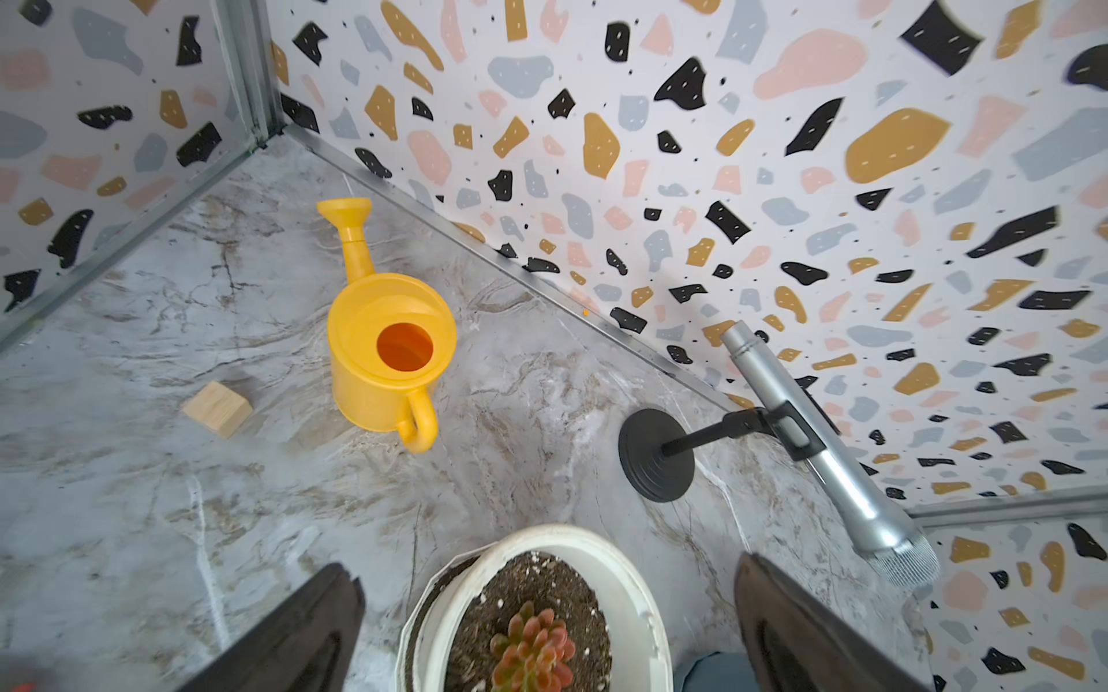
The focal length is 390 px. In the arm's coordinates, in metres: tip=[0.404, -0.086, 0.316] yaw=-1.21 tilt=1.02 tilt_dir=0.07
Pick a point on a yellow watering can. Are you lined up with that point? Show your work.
Yellow watering can: pixel (390, 320)
Where the gripper would land if lowered straight down: (398, 581)
Gap right in the image ~ -0.049 m
Gap up in the image ~ 0.168 m
Image right, in the arm's axes = (cos(yaw), sin(yaw)) = (cos(-1.21), sin(-1.21)) = (0.353, -0.936)
Image up, in the arm's axes = (-sin(yaw), cos(yaw)) = (0.936, 0.353)
Move = gap right * image right + gap up * image up = -0.049 * (0.353, -0.936) + 0.168 * (0.936, 0.353) = (0.140, 0.105) m
Target = tip + move = (0.404, -0.086) + (0.140, 0.105) = (0.544, 0.019) m
Distance to move = sqrt(0.140**2 + 0.105**2) = 0.175 m
Lined up (within 0.02 m)? 0.175 >= 0.02, so no
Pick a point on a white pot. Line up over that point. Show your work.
White pot: pixel (636, 632)
Where the gripper would land if lowered straight down: (398, 581)
Gap right in the image ~ 0.153 m
Gap up in the image ~ -0.032 m
Image right, in the arm's axes = (cos(yaw), sin(yaw)) = (cos(-1.21), sin(-1.21)) = (0.353, -0.936)
Image up, in the arm's axes = (-sin(yaw), cos(yaw)) = (0.936, 0.353)
Move = gap right * image right + gap up * image up = 0.153 * (0.353, -0.936) + (-0.032) * (0.936, 0.353) = (0.024, -0.155) m
Target = tip + move = (0.404, -0.086) + (0.024, -0.155) = (0.428, -0.241) m
Distance to move = sqrt(0.024**2 + (-0.155)**2) = 0.157 m
Lined up before the move (within 0.02 m)? 0.157 >= 0.02, so no
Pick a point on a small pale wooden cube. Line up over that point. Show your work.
Small pale wooden cube: pixel (217, 407)
Where the gripper would land if lowered straight down: (398, 581)
Gap right in the image ~ -0.163 m
Gap up in the image ~ 0.116 m
Image right, in the arm's axes = (cos(yaw), sin(yaw)) = (cos(-1.21), sin(-1.21)) = (0.353, -0.936)
Image up, in the arm's axes = (-sin(yaw), cos(yaw)) = (0.936, 0.353)
Move = gap right * image right + gap up * image up = -0.163 * (0.353, -0.936) + 0.116 * (0.936, 0.353) = (0.051, 0.194) m
Target = tip + move = (0.404, -0.086) + (0.051, 0.194) = (0.455, 0.108) m
Distance to move = sqrt(0.051**2 + 0.194**2) = 0.201 m
Lined up before the move (within 0.02 m)? 0.201 >= 0.02, so no
